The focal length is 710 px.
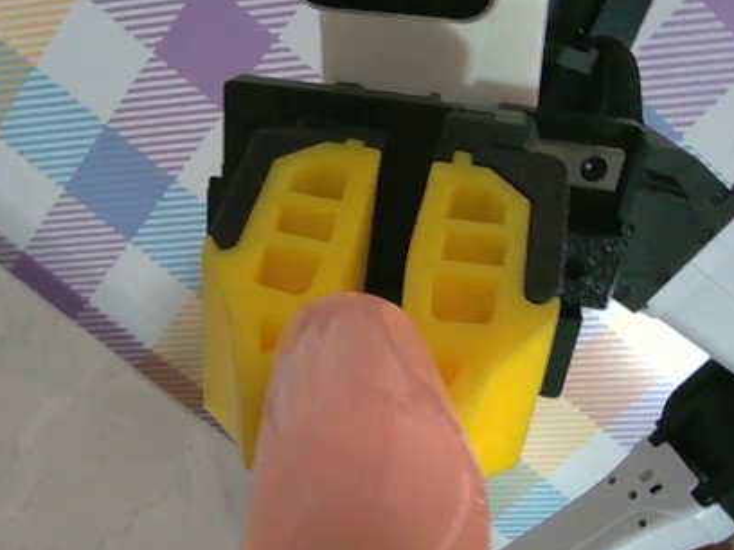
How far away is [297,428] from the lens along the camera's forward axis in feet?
0.211

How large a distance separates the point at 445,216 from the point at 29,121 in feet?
2.348

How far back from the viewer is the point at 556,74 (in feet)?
0.768

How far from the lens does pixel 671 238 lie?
0.267m

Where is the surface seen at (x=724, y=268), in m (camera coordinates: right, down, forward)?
(0.147, -0.002, 0.298)

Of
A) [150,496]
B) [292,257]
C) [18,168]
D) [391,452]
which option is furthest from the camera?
[18,168]

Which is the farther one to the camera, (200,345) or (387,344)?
(200,345)

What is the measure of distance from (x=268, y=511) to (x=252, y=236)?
65 mm

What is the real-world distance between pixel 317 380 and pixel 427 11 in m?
0.101

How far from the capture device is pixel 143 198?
741 millimetres

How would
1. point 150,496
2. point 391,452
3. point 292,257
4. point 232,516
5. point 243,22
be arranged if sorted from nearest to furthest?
1. point 391,452
2. point 292,257
3. point 150,496
4. point 232,516
5. point 243,22

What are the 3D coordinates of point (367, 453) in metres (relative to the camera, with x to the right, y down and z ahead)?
(0.000, 0.016, 0.062)

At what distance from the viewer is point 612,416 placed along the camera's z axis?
0.781 meters

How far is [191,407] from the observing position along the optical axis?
808 millimetres

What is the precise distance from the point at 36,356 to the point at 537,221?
60.4cm

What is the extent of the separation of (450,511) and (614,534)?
1.416 ft

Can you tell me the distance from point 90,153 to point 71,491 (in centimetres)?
36.1

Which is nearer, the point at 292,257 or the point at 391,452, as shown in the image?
the point at 391,452

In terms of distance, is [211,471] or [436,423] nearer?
[436,423]

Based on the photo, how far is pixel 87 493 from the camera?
1.782 feet

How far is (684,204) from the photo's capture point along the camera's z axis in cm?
25.8

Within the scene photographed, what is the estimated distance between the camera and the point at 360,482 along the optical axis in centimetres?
6.2

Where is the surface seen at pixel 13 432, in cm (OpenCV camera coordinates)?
(-28.2, 12.5, 53.9)
